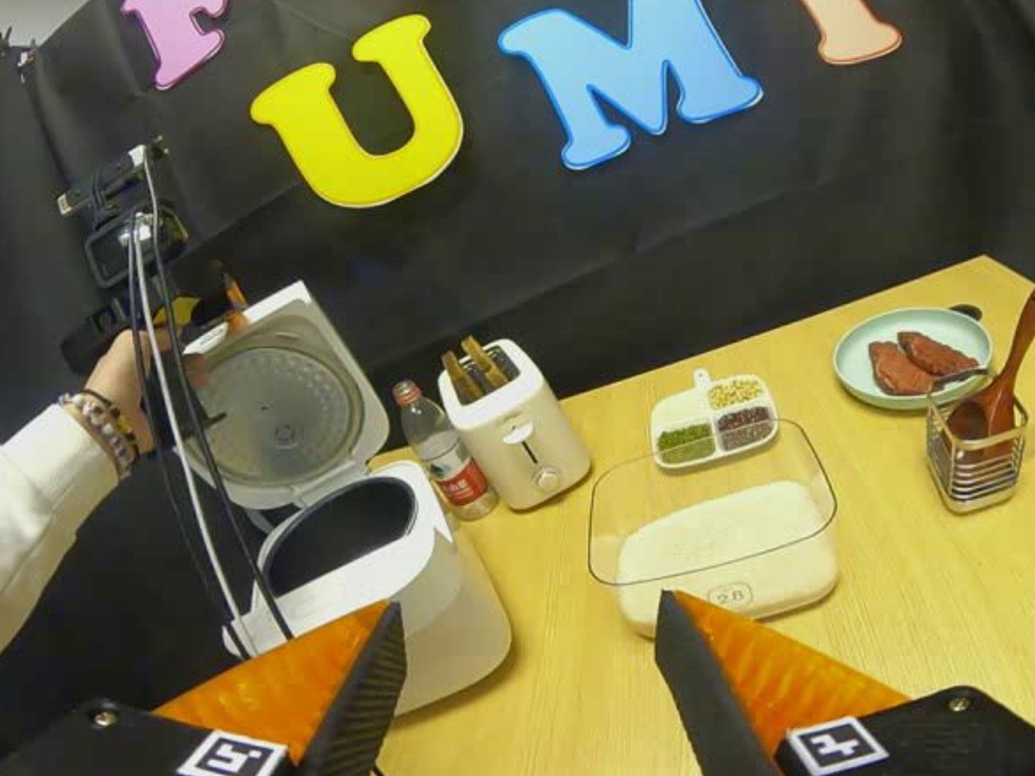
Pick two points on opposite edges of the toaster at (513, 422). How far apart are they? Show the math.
Physical size ≈ 12.3 cm
Edges: (469, 450), (555, 398)
Apparent size = √((555 - 469)² + (450 - 398)²) = 100 px
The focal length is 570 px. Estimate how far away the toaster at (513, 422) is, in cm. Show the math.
Distance from the camera = focal length × physical size / apparent size = 570 × 12.3 / 100 = 70.1 cm
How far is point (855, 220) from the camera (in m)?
0.790
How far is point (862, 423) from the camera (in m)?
0.548
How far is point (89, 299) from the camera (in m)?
0.812
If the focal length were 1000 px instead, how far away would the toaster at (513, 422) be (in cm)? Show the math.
Distance from the camera = focal length × physical size / apparent size = 1000 × 12.3 / 100 = 123.0 cm
